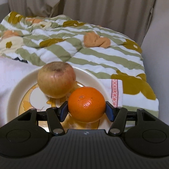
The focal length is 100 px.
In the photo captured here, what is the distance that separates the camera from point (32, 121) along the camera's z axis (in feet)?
0.219

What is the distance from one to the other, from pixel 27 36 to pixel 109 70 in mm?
731

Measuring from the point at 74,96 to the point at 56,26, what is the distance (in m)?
0.968

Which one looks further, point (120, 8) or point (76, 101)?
point (120, 8)

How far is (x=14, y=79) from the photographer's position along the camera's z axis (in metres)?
0.210

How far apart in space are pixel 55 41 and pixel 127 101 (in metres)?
0.575

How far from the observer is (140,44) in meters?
0.987

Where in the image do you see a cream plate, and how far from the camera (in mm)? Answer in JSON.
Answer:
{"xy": [13, 99], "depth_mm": 153}

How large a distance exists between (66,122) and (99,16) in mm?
1242

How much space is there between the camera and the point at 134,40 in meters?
1.072

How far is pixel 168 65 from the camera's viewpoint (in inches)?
18.79

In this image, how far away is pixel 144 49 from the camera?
2.895ft

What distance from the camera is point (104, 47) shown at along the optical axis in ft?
2.237

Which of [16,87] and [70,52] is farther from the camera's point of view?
[70,52]

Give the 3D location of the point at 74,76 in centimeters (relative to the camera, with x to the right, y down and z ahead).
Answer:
(-1.8, -1.5, 17.5)

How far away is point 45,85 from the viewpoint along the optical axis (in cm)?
15.5

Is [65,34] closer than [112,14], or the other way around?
[65,34]

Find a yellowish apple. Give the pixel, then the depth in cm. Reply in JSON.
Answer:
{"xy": [56, 80], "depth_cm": 15.3}

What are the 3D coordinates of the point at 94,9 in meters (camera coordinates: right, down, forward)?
(0.123, -0.917, 0.921)
